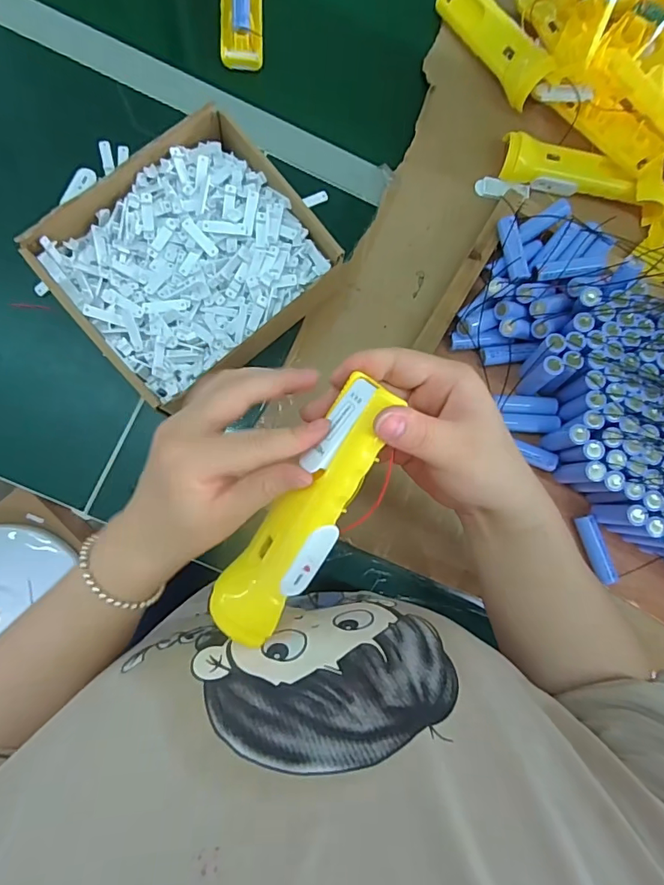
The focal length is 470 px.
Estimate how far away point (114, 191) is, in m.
0.40
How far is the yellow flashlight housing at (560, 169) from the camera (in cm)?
50.0
